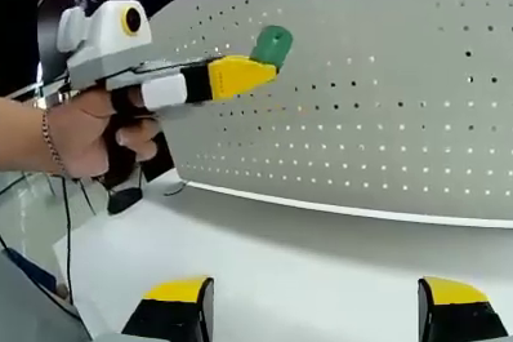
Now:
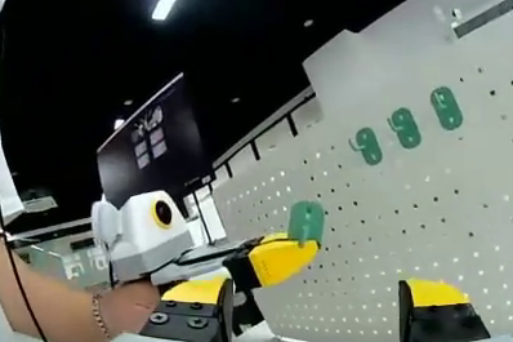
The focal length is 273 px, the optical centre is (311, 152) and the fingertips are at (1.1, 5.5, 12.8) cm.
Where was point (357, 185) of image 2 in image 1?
[273, 16]
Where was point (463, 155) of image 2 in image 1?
[383, 3]
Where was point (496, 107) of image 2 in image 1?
out of view
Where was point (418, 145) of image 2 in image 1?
out of view
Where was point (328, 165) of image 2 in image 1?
out of view
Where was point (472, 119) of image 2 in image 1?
out of view
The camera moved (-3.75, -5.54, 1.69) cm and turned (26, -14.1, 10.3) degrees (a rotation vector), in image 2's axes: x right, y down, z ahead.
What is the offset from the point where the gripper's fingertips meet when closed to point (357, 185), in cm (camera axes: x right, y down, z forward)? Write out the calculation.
In image 1: (273, 16)
Lens distortion: too large to triangulate
Depth ≈ 33.8 cm
Right of the camera = (x - centre x) · depth / focal length = (357 - 311) · 33.8 / 273 = 5.7 cm
Down from the camera = (y - centre y) · depth / focal length = (185 - 152) · 33.8 / 273 = 4.1 cm
Offset = (right, down, depth) - fingertips = (5.7, 4.1, 33.8) - (1.1, 5.5, 12.8) = (4.6, -1.4, 21.0) cm
Is that point where the fingertips would close? no
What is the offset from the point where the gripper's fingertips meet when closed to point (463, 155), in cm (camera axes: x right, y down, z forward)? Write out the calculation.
In image 1: (383, 3)
Lens distortion: too large to triangulate
Depth ≈ 25.2 cm
Right of the camera ≈ 15.7 cm
Down from the camera ≈ 0.3 cm
Offset = (right, down, depth) - fingertips = (15.7, 0.3, 25.2) - (1.1, 5.5, 12.8) = (14.6, -5.2, 12.4) cm
Is that point where the fingertips would close? no
